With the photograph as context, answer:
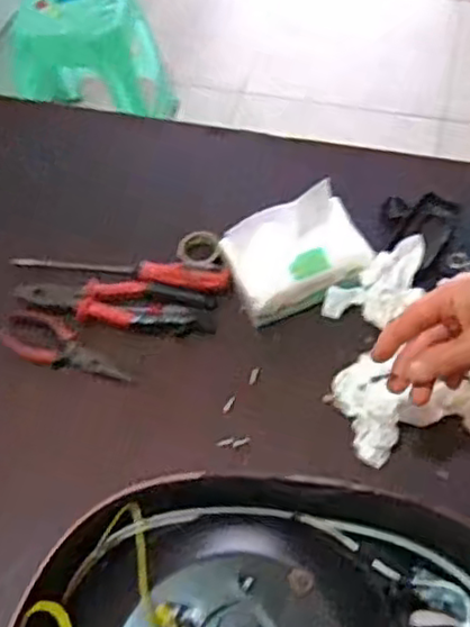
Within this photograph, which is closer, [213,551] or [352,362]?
[213,551]

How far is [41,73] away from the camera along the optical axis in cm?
171.2

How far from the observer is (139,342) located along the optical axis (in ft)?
2.503

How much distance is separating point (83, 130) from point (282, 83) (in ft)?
3.874

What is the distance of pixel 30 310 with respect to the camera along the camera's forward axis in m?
0.794

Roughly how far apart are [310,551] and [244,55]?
176.2 cm

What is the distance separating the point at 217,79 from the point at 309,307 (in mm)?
1426

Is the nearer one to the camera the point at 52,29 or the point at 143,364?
the point at 143,364

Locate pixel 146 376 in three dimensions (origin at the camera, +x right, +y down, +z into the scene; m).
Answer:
(-0.086, 0.062, 0.743)

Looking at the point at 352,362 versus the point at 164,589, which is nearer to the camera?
the point at 164,589

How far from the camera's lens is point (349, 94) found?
2066mm

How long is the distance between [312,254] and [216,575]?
0.363 meters

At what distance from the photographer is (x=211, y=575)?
0.458 metres

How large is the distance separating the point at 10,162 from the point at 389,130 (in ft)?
4.080

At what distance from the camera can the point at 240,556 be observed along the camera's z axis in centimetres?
46.5

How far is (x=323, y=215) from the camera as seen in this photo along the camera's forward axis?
74.3 centimetres

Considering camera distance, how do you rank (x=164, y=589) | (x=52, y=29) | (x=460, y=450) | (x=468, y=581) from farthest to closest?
1. (x=52, y=29)
2. (x=460, y=450)
3. (x=468, y=581)
4. (x=164, y=589)

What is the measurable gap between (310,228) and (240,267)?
84 mm

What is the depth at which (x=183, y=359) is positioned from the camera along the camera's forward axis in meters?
0.747

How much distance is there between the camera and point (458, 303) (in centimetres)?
51.8

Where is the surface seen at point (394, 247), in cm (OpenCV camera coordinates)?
(16.7, -6.9, 73.6)

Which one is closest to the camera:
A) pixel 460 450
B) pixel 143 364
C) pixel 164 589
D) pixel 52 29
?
pixel 164 589

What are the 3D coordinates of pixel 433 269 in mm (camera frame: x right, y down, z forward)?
(218, -49, 769)
